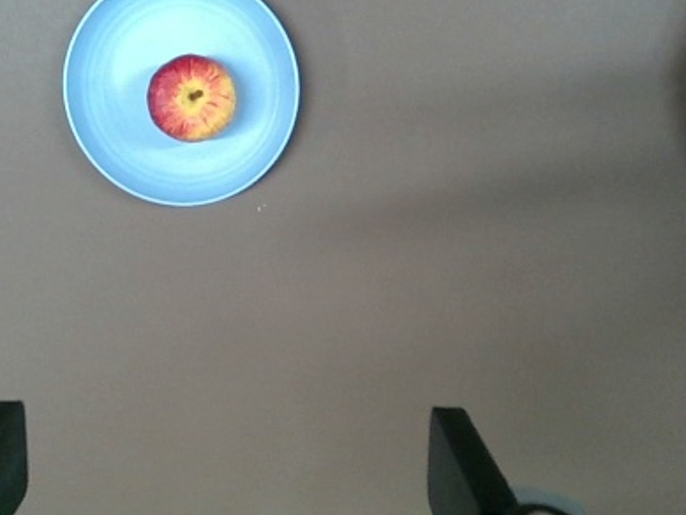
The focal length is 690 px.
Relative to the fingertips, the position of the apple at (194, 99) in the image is higher.
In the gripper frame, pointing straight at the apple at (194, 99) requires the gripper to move up.
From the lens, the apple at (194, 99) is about 21.1 inches away.
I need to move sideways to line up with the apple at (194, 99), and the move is 2.0 inches to the left.
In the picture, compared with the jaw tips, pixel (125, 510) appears lower.
